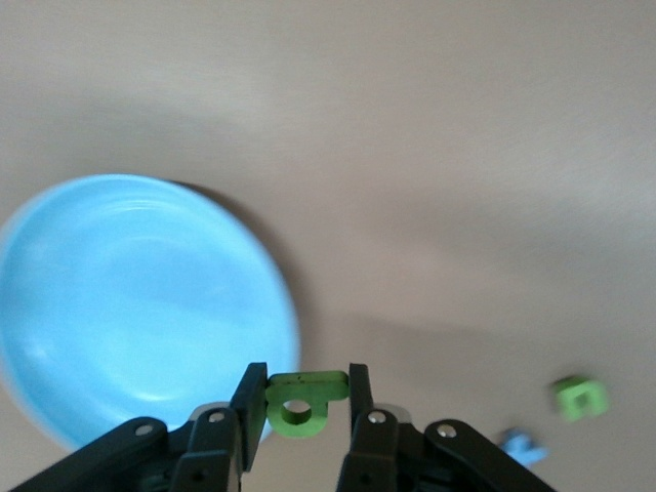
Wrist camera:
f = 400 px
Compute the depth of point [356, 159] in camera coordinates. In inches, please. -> 9.2 in
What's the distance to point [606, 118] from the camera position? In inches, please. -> 8.5 in
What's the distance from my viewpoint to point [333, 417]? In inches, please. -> 10.7 in
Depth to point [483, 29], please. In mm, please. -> 213 mm
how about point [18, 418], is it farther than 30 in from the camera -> no
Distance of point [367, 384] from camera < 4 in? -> no
